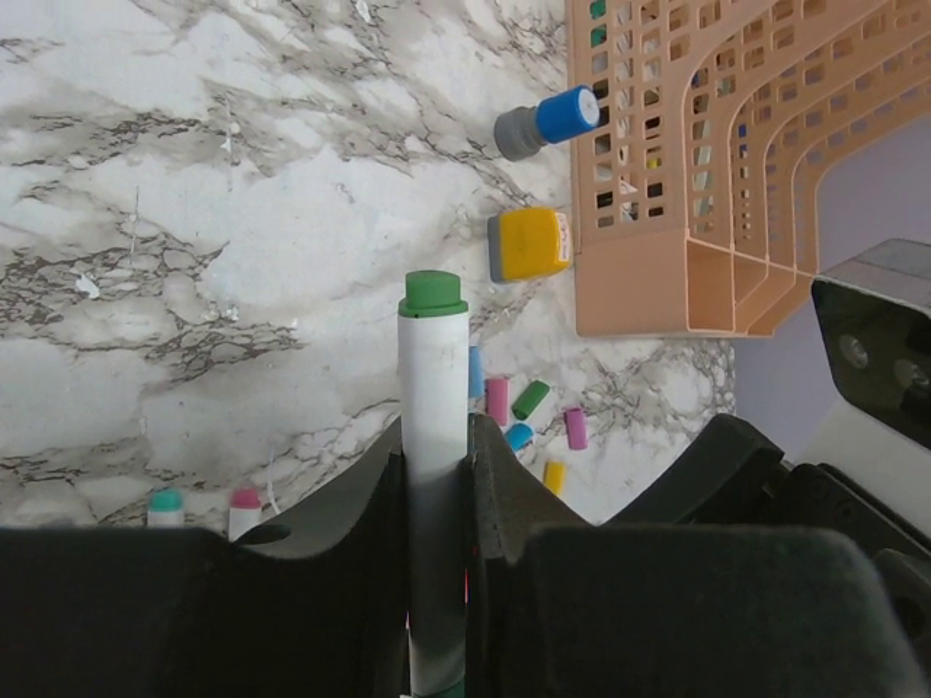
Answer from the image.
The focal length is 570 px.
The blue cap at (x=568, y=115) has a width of 2.6 cm.
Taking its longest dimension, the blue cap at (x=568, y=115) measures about 3.9 cm.
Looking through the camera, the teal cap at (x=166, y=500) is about 22.4 cm away.
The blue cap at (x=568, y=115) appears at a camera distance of 34.1 cm.
